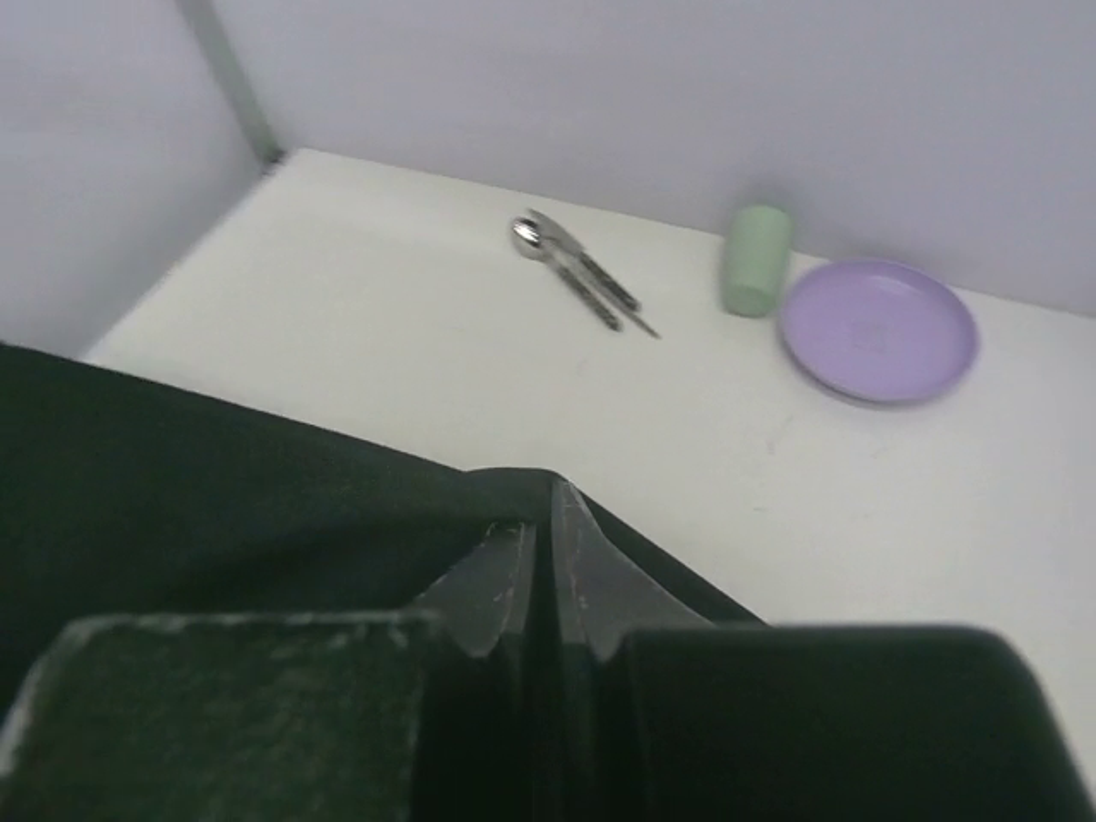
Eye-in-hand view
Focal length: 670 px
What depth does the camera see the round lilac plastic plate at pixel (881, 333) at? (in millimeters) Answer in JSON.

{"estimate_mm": 718}

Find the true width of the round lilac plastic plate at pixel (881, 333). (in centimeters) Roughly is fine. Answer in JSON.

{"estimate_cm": 20}

